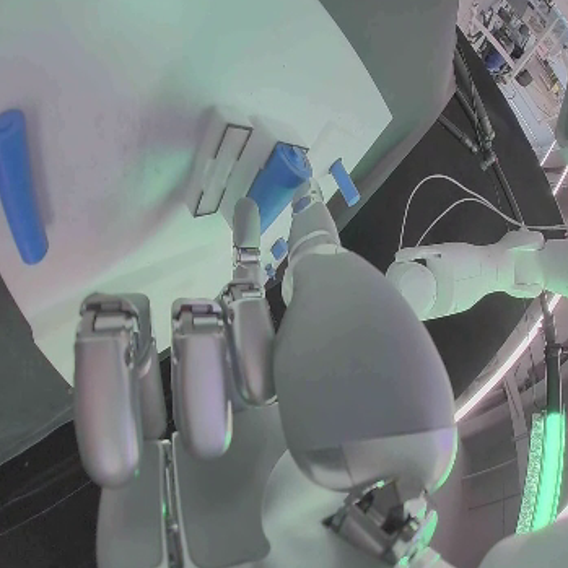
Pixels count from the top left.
Prompt: please estimate depth for the spot at 318,95
A rough figure will do.
Response: 14 centimetres.

Prompt: please estimate depth for the spot at 228,181
A rough figure will do.
Response: 13 centimetres.

Prompt: please estimate depth for the spot at 152,78
A rough figure will do.
Response: 6 centimetres.

Prompt: please estimate depth for the spot at 215,272
A rough figure will do.
Response: 25 centimetres.

Prompt: please estimate depth for the spot at 202,204
A rough figure will do.
Response: 13 centimetres.

Prompt: please estimate depth for the spot at 363,140
A rough figure will do.
Response: 26 centimetres.

Prompt: i need the depth for the spot at 158,308
A rough figure will do.
Response: 21 centimetres.

